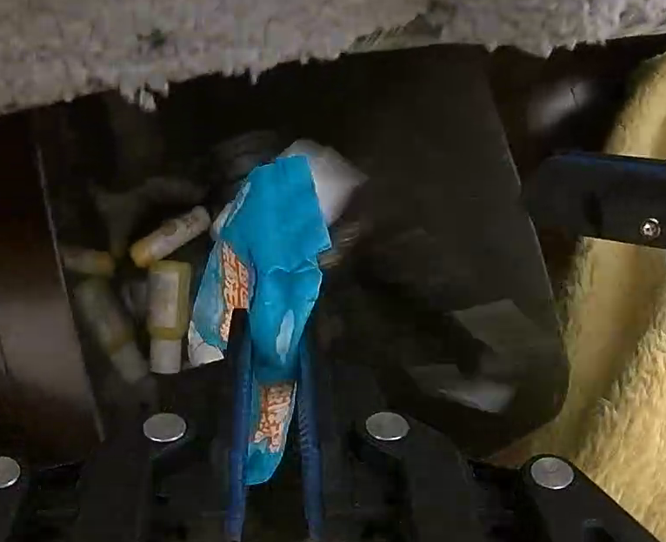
Between pixel <597, 188> and pixel <478, 138>, how far is it, in metres? Tell me briefly.
Answer:
0.120 meters or so.
Say which is more distant from the camera: pixel <479, 105> or pixel <230, 503>. Tell me briefly.
Answer:
Pixel <479, 105>, I'd say.
Depth estimate for pixel <478, 138>, please. [metres] Tell me briefly.
Answer:
About 0.233 meters.
which one closer to camera, pixel <245, 33> or pixel <617, 199>? Answer in a sentence.
Answer:
Pixel <617, 199> is nearer the lens.
What distance separates pixel <49, 173> from pixel <479, 105>, in metres? Tell me briefly.
Answer:
About 0.185 meters apart.
what's the real distance pixel <617, 199> to pixel <245, 33>
[metres] Answer in a sentence.
Answer:
I'd say 0.107 meters.
whats closer to the camera pixel <597, 188> or pixel <49, 173>
Answer in a sentence.
Answer:
Pixel <597, 188> is in front.
